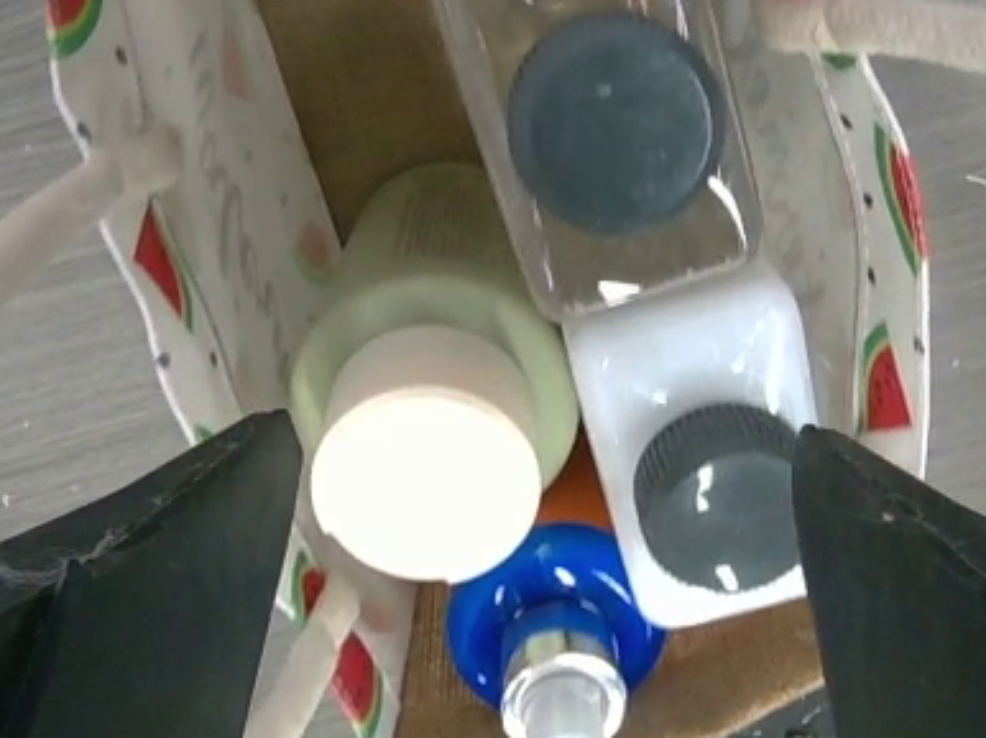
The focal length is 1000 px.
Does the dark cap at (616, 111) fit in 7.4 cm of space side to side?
yes
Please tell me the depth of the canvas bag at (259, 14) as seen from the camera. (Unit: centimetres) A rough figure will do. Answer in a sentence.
Measured from the camera, the canvas bag at (259, 14) is 30 cm away.
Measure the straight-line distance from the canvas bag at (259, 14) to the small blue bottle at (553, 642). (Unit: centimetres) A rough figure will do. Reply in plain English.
Straight-line distance, the canvas bag at (259, 14) to the small blue bottle at (553, 642): 20 cm.
